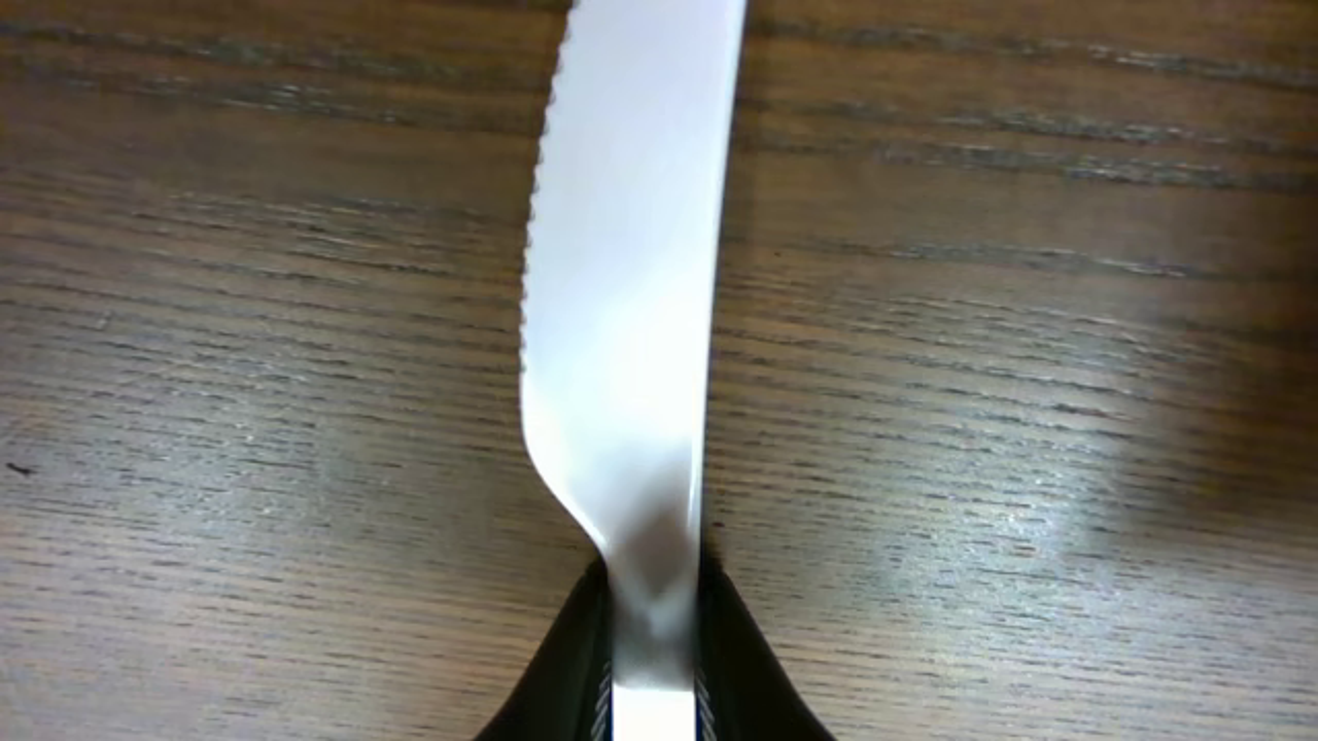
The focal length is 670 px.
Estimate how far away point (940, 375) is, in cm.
8.1
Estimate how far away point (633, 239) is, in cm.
7.4
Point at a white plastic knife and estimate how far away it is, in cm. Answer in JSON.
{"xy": [639, 116], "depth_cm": 6.9}
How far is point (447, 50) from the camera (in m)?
0.067
